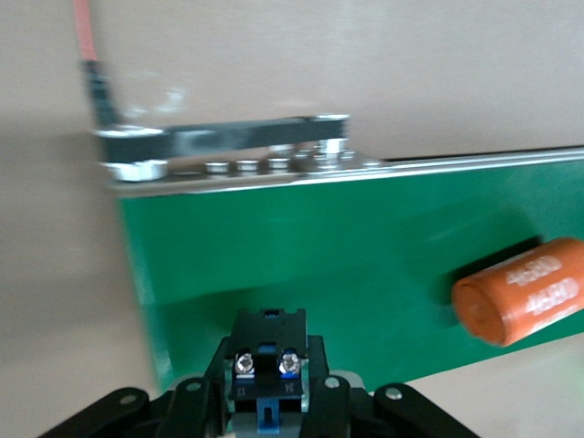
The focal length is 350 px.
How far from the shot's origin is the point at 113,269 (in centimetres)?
22.6

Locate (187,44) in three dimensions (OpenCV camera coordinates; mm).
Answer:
(-59, -98, 192)

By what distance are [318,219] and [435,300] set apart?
0.104 metres

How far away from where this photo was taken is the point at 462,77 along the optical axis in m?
0.250

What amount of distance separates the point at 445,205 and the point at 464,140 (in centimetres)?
9.8

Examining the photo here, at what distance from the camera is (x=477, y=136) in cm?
27.3

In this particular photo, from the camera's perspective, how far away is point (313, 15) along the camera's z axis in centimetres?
20.6

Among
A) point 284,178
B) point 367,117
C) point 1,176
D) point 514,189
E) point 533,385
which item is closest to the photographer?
point 284,178

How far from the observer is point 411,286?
215 millimetres

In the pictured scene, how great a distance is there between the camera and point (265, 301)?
0.187 m

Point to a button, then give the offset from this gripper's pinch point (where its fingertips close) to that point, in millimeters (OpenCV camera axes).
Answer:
(266, 370), offset (1, -13, -48)

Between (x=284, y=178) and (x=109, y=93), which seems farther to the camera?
(x=109, y=93)

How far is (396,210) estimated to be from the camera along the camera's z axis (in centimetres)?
19.2

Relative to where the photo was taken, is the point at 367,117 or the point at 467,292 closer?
the point at 467,292

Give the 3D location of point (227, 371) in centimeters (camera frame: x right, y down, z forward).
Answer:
(-2.3, 5.0, 11.9)

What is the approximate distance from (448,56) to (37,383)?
35.8 cm

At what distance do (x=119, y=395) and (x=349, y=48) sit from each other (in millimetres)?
215

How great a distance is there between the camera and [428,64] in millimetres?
239
